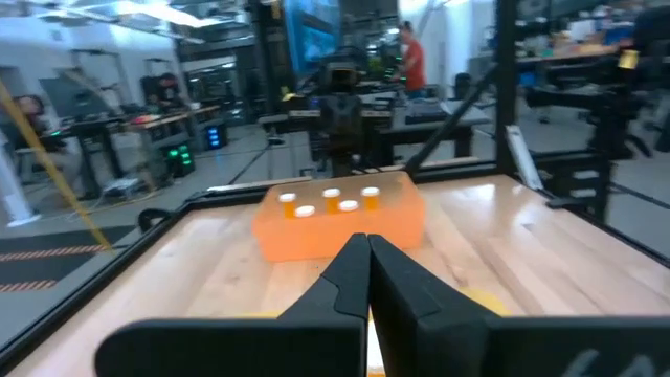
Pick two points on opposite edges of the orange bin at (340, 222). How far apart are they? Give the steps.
Real span ≈ 24.3 cm
Opposite edges: (252, 226), (424, 207)
Span in pixels = √((424 − 252)² + (226 − 207)²) = 173 px
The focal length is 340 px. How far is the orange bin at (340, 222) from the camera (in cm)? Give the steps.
Depth = focal length × real span / span in pixels = 340 × 24.3 / 173 = 47.8 cm
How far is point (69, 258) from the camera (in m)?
2.572
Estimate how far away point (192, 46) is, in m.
4.882
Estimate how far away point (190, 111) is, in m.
4.937
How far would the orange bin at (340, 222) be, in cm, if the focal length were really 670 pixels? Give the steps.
Depth = focal length × real span / span in pixels = 670 × 24.3 / 173 = 94.1 cm
